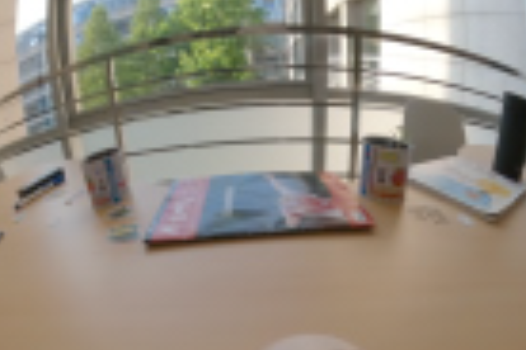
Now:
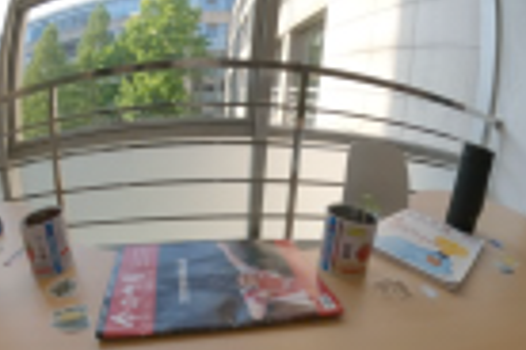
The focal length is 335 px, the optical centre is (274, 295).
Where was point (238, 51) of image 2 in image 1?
[296, 20]
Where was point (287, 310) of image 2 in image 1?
[321, 222]
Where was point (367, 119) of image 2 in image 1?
[423, 81]
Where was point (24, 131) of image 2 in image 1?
[83, 101]
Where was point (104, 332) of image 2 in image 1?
[151, 239]
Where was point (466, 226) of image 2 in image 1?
[512, 174]
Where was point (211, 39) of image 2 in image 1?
[268, 11]
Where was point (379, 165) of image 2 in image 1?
[435, 123]
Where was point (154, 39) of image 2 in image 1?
[209, 13]
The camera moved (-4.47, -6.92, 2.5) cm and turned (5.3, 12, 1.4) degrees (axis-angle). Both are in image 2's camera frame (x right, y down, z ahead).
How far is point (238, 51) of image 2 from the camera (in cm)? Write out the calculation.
Same point in image 1: (296, 20)
Lens distortion: too large to triangulate
Depth ≈ 138.1 cm
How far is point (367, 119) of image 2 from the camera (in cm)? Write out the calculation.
Same point in image 1: (423, 81)
Lens distortion: too large to triangulate
Depth ≈ 165.9 cm
